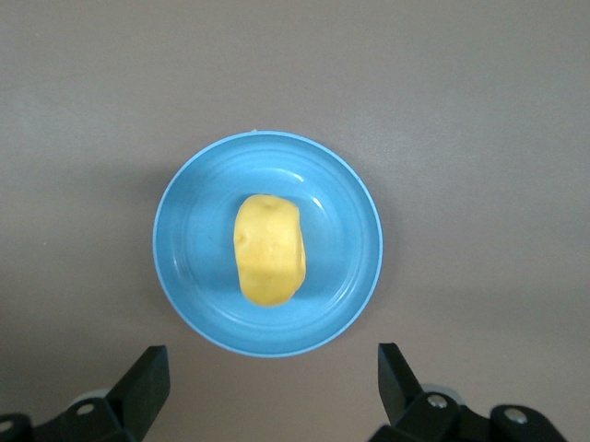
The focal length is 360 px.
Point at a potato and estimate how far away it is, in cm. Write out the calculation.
Pixel: (268, 249)
Edge pixels: (261, 194), (278, 305)
Size in the image = sqrt((278 - 261)^2 + (305 - 194)^2) = 112 px
True size: about 8.9 cm
Depth = focal length * true size / size in the image = 360 * 8.9 / 112 = 28.6 cm
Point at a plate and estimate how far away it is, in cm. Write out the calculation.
Pixel: (184, 267)
Edge pixels: (152, 244), (382, 244)
Size in the image = 382 - 152 = 230 px
True size: about 19.6 cm
Depth = focal length * true size / size in the image = 360 * 19.6 / 230 = 30.7 cm
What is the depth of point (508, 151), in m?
0.303
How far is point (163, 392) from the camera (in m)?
0.144
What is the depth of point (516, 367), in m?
0.329
